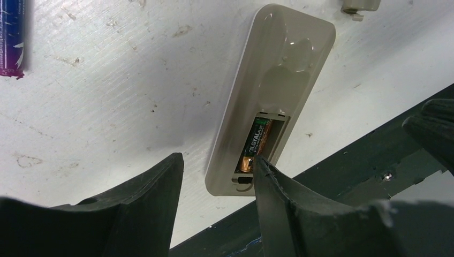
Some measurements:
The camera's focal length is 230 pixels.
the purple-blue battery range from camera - 0.104 m
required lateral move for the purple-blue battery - left
